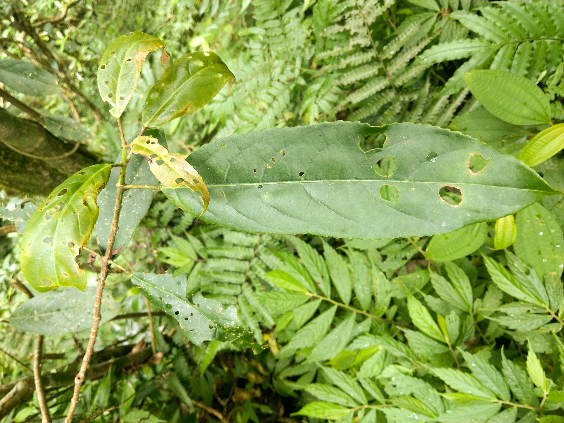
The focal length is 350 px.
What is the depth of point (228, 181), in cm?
21.4
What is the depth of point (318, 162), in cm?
20.3
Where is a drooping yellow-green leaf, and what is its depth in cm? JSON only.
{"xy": [62, 230], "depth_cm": 18.1}
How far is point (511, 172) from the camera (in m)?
0.179
